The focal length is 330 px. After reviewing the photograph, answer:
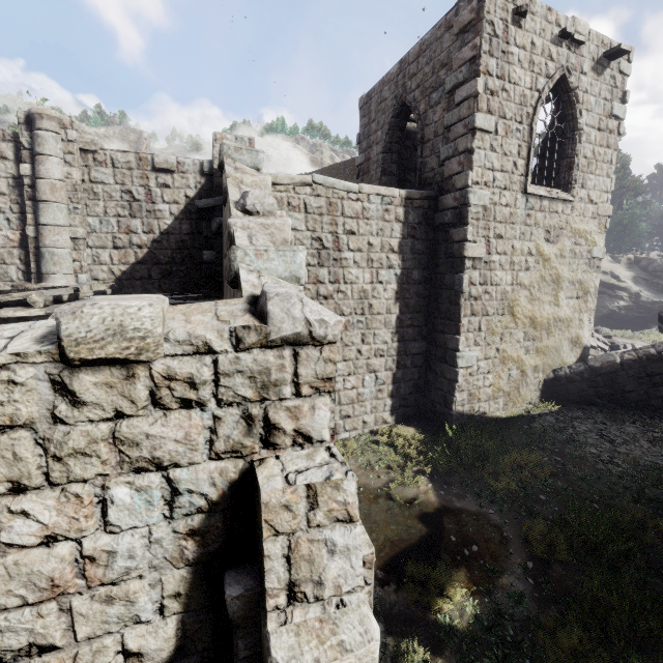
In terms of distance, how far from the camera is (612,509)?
21.7ft

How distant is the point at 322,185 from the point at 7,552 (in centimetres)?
788

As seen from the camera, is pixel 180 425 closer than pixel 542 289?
Yes

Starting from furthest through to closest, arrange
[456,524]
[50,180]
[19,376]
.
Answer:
1. [50,180]
2. [456,524]
3. [19,376]

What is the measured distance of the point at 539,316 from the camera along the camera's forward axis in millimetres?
9992

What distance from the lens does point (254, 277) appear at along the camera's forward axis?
146 inches

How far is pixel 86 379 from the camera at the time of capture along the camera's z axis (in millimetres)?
2439

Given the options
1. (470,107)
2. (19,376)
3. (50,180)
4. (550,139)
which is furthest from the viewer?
(550,139)

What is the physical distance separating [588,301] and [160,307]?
42.3ft

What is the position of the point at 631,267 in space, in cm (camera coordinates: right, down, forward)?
(2089, -444, 2309)

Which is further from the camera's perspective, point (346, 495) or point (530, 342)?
point (530, 342)

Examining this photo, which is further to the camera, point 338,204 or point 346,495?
point 338,204

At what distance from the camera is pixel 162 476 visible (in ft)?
8.93

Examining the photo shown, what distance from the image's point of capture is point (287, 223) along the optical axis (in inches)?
184

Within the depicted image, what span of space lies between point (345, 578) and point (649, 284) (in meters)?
29.0

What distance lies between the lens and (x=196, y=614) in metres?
3.01

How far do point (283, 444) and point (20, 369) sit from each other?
6.62 ft

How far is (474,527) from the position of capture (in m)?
6.55

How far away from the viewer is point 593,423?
378 inches

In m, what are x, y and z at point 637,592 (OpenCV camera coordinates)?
(4.47, 3.80, 4.84)

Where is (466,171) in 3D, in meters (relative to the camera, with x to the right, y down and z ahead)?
(3.38, -4.00, 8.28)

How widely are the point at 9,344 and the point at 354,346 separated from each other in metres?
7.29

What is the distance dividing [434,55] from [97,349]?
11.2 metres
